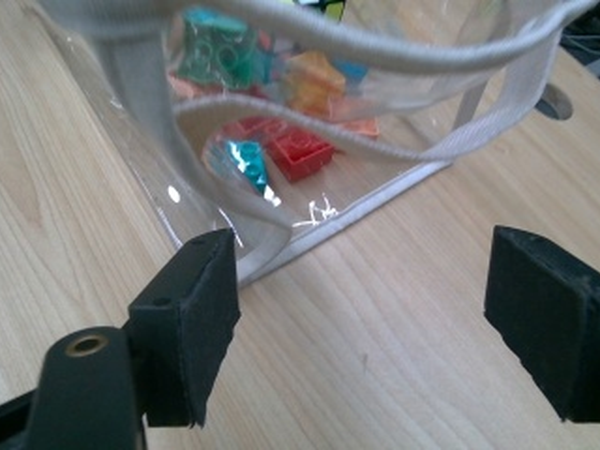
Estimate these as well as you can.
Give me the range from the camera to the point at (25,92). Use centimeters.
25.7 cm
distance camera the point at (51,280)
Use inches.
8.2 in
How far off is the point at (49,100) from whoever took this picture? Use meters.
0.257 m
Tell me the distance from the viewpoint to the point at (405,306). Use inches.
9.2 in
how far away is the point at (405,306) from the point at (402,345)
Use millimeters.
23 mm
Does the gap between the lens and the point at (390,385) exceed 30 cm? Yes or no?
no
